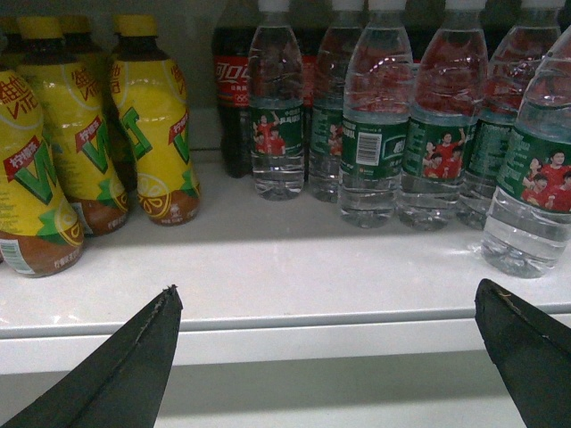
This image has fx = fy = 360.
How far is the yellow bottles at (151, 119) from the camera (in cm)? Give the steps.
Physical span ≈ 6.3 cm
Opposite edges: (120, 124), (188, 114)
Span in the image = √((188 - 120)² + (124 - 114)²) = 69 px
Depth = focal length × physical span / span in the image = 360 × 6.3 / 69 = 32.9 cm
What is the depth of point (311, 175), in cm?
44.3
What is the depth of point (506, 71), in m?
0.314
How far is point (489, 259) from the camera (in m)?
0.336
